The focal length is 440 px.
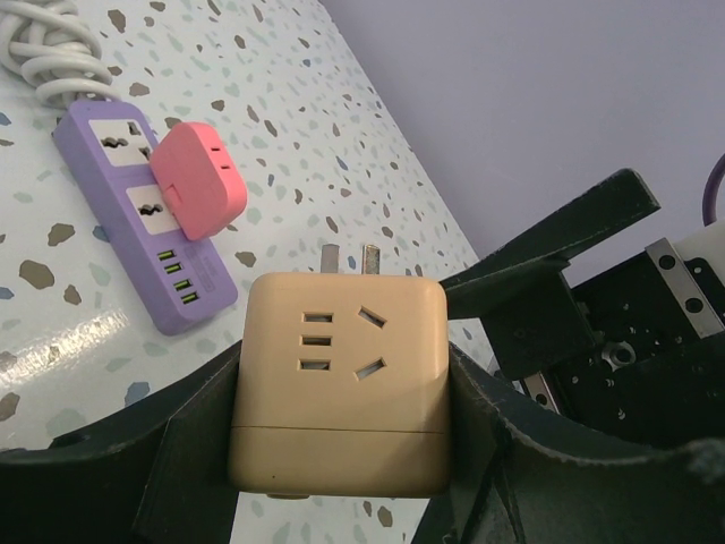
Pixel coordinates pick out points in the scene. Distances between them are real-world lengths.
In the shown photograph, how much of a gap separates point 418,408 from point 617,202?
0.130m

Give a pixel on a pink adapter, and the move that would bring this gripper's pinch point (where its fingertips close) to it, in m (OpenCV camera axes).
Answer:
(199, 181), offset (-0.096, -0.082, 0.122)

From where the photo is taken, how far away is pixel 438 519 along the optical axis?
40.4 cm

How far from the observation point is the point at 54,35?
27.6 cm

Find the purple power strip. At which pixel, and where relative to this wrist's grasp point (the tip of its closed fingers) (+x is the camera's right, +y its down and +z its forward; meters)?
(141, 215), offset (-0.137, -0.062, 0.129)

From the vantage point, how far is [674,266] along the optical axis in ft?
0.599

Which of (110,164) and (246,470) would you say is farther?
(110,164)

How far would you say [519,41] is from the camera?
2.024 feet

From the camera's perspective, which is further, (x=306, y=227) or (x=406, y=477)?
(x=306, y=227)

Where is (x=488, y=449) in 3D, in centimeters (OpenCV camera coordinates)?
(2.3, 3.3, 8.3)

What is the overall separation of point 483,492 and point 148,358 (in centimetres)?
24.9

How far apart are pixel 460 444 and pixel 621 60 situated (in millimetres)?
647

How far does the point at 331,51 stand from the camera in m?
0.641

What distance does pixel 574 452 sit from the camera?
0.060m

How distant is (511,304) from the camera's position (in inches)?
8.77

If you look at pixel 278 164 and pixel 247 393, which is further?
pixel 278 164

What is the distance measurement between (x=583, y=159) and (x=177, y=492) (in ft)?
2.244

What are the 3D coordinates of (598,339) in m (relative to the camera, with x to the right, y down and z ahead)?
(0.105, 0.029, 0.201)

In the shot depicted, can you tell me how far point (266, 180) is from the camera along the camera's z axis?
0.426 meters
